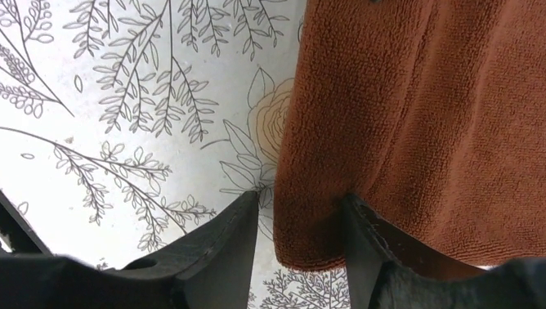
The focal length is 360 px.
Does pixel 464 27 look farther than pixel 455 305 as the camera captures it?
Yes

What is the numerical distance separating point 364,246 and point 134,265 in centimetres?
5.4

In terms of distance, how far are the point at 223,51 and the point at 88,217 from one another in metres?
0.09

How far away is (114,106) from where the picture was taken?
136 mm

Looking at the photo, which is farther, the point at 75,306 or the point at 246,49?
the point at 246,49

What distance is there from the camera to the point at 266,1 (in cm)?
13.2

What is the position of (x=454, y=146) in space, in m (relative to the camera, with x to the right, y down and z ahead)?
(0.074, -0.003, 0.138)

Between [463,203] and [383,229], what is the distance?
7.9 centimetres

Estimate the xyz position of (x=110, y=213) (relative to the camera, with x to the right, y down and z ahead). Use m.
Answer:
(-0.065, 0.024, 0.148)

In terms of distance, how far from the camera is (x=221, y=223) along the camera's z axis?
4.16 inches

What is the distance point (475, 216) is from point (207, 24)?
14.2 cm

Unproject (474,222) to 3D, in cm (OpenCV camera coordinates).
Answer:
(9.4, 3.2, 15.7)

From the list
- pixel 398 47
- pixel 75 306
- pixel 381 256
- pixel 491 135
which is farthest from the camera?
pixel 491 135

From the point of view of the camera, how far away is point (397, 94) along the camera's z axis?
0.419 ft

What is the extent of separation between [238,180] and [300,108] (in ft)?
0.14

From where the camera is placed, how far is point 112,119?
0.14m

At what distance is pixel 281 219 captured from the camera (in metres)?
0.14

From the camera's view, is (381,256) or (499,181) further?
(499,181)

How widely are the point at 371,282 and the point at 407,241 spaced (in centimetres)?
1.7

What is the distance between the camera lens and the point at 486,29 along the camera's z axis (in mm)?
126

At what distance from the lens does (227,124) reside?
5.66 inches

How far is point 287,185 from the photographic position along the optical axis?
136 millimetres

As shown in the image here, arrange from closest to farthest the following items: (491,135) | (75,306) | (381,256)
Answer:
(75,306) → (381,256) → (491,135)
